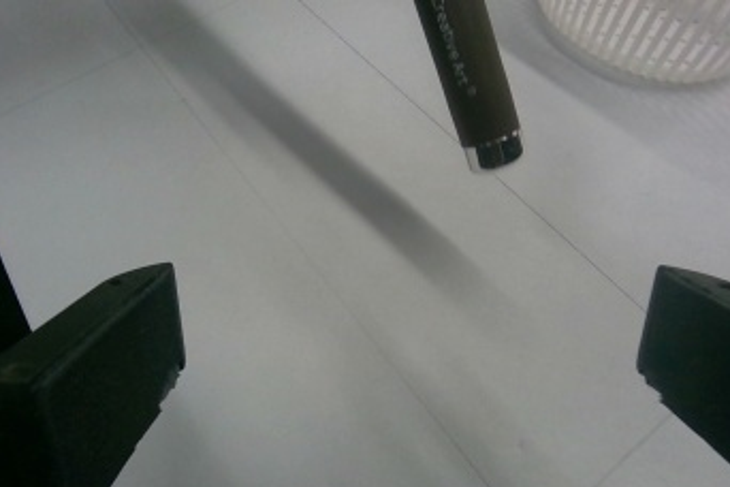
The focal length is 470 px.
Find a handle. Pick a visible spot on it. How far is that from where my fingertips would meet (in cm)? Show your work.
Where the fingertips would meet: at (403, 282), depth ≈ 11.2 cm
Handle: at (455, 24), depth ≈ 12.7 cm
Forward = object depth − fingertip depth = 12.7 − 11.2 = 1.5 cm
Right of the fingertips ≈ 1.6 cm
Down from the fingertips ≈ -7.0 cm
Distance = √(forward² + right² + down²) = √(1.5² + 1.6² + (-7.0)²) = 7.3 cm
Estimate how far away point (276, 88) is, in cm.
24.5
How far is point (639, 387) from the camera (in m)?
0.171
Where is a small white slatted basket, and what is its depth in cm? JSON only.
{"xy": [679, 41], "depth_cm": 21.0}
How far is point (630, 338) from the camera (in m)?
0.179
